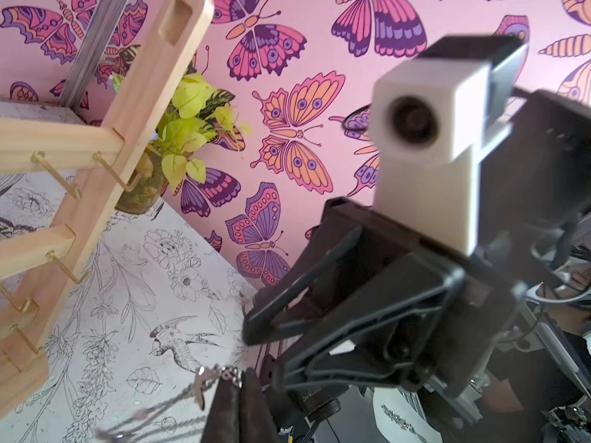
Question: Point x=136, y=285 or point x=129, y=5: which one is nearer the camera?
Answer: point x=136, y=285

Question: What's the distance to point x=41, y=368 from the camera position, in cm?
Answer: 25.2

Question: How far is point x=125, y=309 from me, looking through this camera, in cm?
Answer: 38.8

